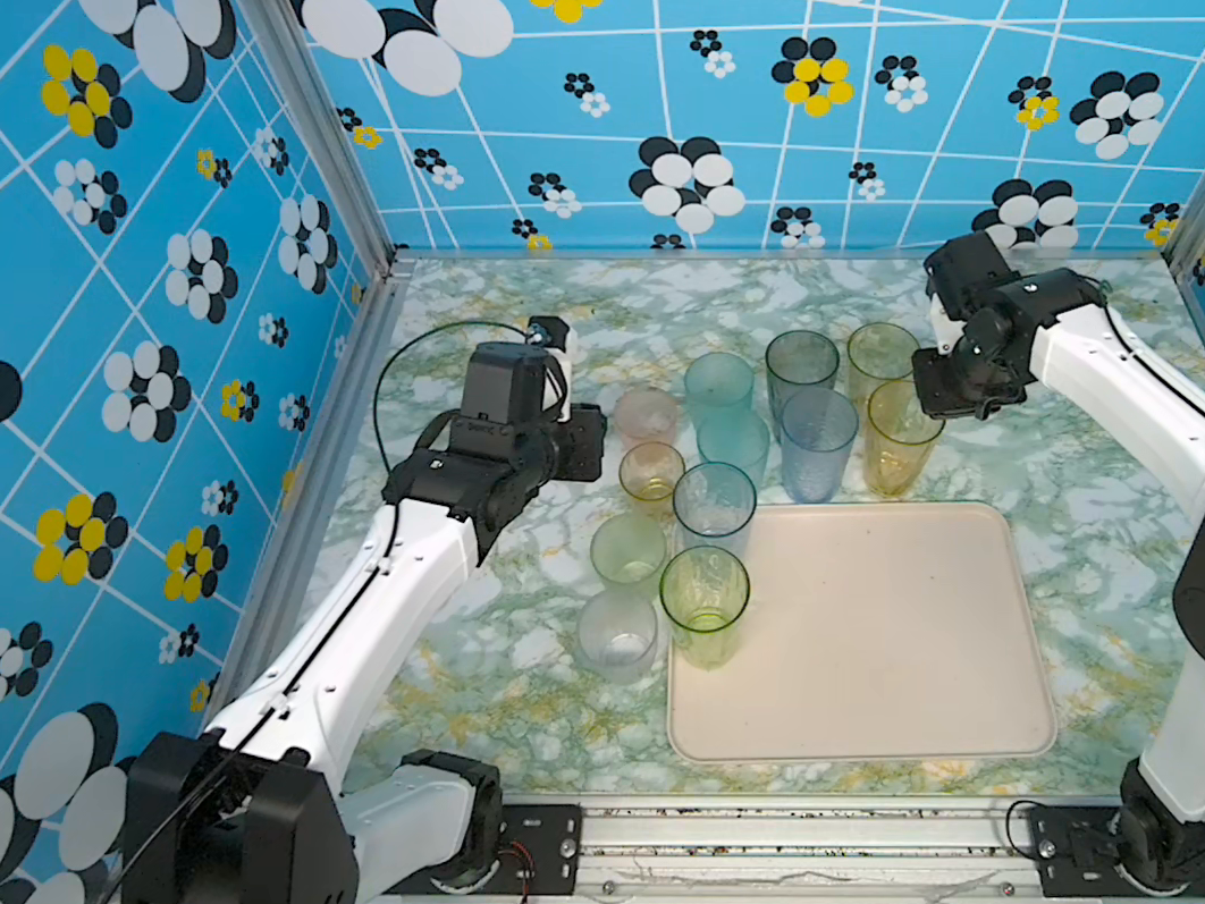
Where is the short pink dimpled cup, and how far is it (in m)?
(643, 414), 1.014 m
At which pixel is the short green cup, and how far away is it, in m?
(628, 547), 0.935 m
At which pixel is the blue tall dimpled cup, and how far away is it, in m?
(815, 421), 0.945 m
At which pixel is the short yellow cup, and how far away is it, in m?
(650, 472), 0.973 m
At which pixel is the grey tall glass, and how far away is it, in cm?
(802, 360), 96.4 cm
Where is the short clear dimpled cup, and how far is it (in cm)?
(616, 635), 87.6 cm
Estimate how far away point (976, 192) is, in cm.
119.4
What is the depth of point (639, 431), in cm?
101.1
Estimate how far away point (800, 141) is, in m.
1.112
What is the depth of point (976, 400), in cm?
79.9
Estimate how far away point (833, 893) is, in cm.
73.7
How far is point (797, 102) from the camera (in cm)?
109.3
